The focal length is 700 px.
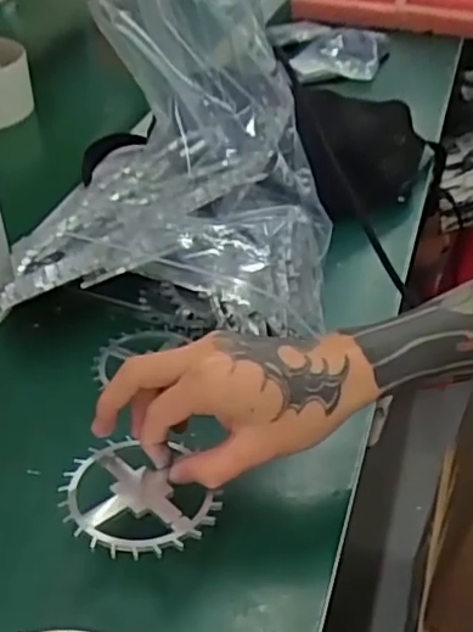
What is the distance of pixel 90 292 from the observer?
1.898 feet

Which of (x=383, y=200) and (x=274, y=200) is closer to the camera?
(x=274, y=200)

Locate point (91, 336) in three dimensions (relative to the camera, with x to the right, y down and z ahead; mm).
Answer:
(-115, 17, 555)

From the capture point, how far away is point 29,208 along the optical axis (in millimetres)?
1068

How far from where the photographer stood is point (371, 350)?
1.257 ft

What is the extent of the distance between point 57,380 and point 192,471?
18.8 cm

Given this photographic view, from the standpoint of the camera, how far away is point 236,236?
505 millimetres

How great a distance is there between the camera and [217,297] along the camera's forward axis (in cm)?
49.8

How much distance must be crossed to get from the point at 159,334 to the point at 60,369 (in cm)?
8.1

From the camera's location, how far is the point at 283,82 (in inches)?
23.84

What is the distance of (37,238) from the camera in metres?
0.561

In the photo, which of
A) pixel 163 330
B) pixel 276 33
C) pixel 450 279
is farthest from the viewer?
pixel 450 279

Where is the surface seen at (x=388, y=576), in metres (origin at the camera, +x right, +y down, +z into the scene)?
(0.250, 0.427, 1.126)

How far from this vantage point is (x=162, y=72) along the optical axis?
54.4 cm

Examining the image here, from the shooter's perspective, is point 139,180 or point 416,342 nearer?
point 416,342

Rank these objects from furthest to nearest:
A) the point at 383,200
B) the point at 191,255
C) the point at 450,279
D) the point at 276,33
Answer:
the point at 450,279, the point at 276,33, the point at 383,200, the point at 191,255

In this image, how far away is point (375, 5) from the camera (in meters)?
1.299

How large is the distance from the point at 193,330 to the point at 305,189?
144 millimetres

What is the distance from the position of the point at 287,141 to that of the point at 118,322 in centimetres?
19.3

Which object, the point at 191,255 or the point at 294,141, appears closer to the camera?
the point at 191,255

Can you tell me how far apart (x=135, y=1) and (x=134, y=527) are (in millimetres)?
388

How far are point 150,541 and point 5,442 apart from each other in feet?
0.570

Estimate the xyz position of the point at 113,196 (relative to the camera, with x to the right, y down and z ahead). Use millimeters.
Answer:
(-101, -97, 587)
